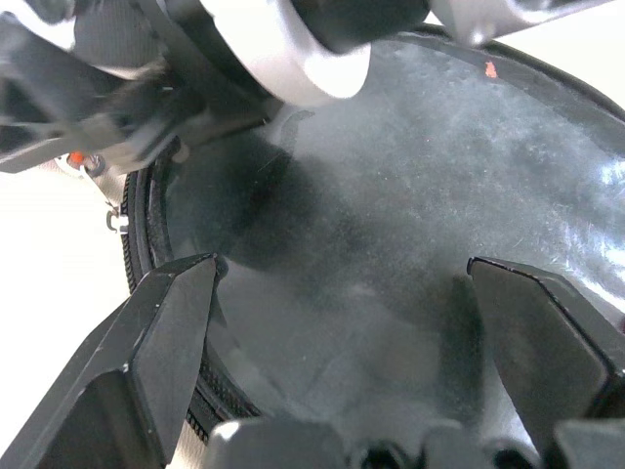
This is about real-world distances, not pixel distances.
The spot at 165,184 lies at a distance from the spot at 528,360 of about 10.4 centimeters.
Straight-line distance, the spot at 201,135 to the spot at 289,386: 6.5 centimeters.
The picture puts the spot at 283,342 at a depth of 10.2 centimeters.
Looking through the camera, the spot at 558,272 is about 11.4 centimeters away.
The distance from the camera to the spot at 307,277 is 11.3 centimeters.
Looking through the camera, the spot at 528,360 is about 7.8 centimeters away.
